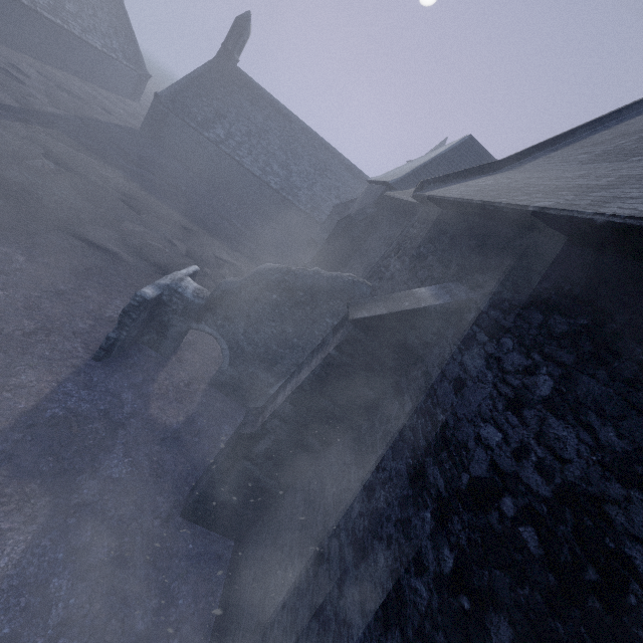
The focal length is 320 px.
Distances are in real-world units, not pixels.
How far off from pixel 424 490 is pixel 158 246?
13350 mm

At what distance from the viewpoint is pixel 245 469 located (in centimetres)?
520

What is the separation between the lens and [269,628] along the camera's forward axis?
12.0ft

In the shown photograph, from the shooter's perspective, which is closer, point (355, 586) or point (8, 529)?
point (355, 586)

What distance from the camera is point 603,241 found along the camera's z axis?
2.70 metres

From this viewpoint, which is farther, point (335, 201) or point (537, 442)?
point (335, 201)

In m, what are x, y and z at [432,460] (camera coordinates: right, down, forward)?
(1.05, 1.32, 3.05)

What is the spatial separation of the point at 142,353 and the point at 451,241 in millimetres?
7512

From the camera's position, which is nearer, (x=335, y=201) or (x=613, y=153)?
(x=613, y=153)

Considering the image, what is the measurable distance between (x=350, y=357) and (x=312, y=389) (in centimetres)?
73

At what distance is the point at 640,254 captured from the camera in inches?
97.4

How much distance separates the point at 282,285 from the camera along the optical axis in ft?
24.8

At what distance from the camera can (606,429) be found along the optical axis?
2.01 m

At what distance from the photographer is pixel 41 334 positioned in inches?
266

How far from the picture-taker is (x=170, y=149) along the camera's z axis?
1084 inches

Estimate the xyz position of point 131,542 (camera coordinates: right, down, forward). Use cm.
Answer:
(-294, 340, 496)

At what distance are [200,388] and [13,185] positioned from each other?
359 inches

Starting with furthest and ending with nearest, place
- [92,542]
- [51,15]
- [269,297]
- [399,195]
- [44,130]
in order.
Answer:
[51,15]
[44,130]
[399,195]
[269,297]
[92,542]

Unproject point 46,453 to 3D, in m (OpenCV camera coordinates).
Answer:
(-4.42, 2.13, 5.17)

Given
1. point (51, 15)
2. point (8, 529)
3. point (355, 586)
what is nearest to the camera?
point (355, 586)

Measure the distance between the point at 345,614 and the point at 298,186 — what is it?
3090cm

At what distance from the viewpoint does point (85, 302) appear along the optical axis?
820 cm

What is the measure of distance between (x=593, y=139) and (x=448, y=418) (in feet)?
22.5
